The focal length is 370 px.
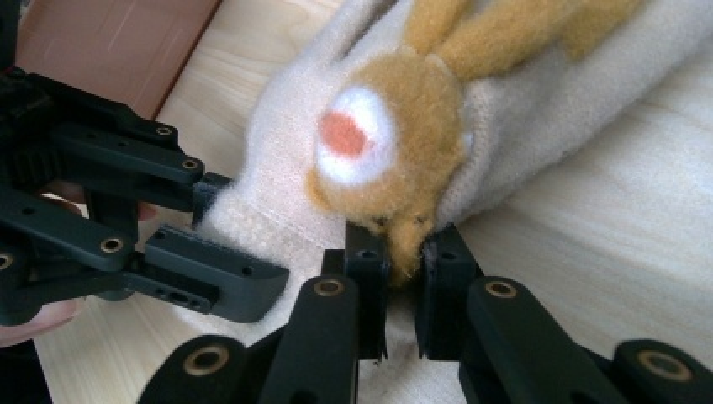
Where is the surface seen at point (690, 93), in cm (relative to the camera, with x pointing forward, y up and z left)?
(9.6, 2.9, -8.8)

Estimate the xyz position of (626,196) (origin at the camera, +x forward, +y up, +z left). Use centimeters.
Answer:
(9.8, 0.2, -7.3)

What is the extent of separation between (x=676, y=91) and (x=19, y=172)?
0.656ft

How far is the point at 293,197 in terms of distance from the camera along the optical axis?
0.390ft

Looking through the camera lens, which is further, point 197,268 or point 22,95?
point 22,95

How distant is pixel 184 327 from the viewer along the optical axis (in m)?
0.172

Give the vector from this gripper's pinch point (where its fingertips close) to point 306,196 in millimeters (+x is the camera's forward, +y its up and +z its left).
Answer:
(4, 8, 24)

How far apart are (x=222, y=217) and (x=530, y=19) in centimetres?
10.3

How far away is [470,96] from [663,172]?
6.1 centimetres

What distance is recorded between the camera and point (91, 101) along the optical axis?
13.9cm

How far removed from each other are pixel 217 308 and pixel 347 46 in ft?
0.289

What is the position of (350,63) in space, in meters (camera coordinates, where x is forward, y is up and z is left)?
(0.092, 0.035, 0.001)

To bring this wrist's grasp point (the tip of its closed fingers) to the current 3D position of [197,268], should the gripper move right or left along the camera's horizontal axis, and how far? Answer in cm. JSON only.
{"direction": "left", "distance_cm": 5.5}

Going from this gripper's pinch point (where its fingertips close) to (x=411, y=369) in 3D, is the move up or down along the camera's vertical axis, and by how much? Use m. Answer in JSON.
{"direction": "down", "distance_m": 0.046}

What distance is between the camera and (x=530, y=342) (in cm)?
5.3

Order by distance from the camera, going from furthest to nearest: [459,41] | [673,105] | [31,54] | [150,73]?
1. [150,73]
2. [31,54]
3. [673,105]
4. [459,41]

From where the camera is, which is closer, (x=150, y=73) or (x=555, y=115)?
(x=555, y=115)

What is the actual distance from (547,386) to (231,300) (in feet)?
0.302

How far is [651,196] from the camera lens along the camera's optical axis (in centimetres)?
9.5

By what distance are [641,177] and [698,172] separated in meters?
0.011

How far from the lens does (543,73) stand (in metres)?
0.076

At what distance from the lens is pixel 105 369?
196 millimetres

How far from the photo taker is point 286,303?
0.390ft

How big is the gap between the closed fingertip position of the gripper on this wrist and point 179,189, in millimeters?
82

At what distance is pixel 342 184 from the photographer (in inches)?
3.20

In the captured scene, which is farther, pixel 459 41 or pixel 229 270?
pixel 229 270

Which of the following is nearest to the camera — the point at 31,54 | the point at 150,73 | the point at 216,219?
the point at 216,219
